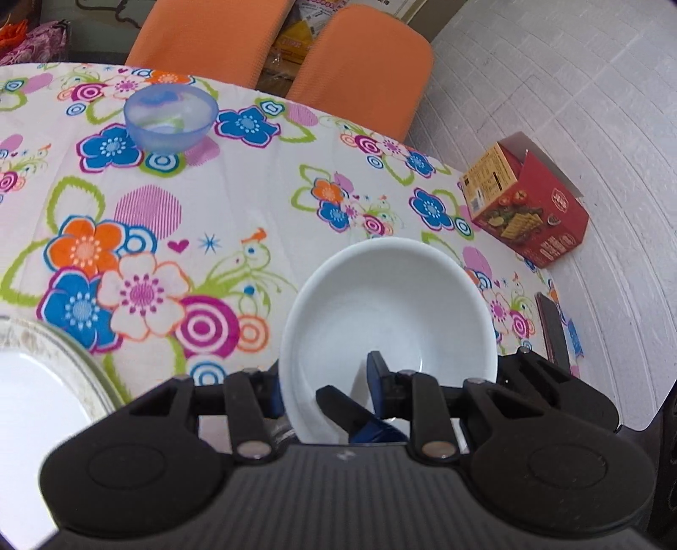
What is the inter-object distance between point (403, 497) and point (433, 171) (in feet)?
1.817

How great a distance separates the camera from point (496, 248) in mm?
508

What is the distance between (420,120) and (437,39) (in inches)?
17.19

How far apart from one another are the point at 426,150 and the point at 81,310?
109.0cm

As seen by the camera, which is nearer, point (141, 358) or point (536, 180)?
point (141, 358)

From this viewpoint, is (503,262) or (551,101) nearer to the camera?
(503,262)

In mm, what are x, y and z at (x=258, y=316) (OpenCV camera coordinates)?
(-72, 28, 241)

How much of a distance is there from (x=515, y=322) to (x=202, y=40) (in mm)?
932

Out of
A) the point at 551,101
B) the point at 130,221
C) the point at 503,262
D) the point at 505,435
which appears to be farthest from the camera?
the point at 551,101

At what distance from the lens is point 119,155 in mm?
235

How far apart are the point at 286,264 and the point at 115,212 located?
0.166 metres

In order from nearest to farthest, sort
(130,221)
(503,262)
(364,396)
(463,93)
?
(364,396)
(130,221)
(503,262)
(463,93)

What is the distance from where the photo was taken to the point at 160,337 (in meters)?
0.193

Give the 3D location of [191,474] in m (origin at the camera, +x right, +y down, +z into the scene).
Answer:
(-0.031, 0.038, 0.048)

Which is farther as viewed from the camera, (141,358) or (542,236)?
(542,236)

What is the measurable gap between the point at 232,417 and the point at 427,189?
474 mm

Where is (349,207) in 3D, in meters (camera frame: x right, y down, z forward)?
(-0.001, -0.086, 0.360)

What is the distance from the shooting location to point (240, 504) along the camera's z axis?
0.043m

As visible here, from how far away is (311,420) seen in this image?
13.5cm

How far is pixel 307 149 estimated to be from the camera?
0.379 m

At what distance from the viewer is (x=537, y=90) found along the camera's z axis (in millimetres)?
619

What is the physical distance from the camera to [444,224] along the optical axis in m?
0.452

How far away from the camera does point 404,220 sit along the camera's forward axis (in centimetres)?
40.3
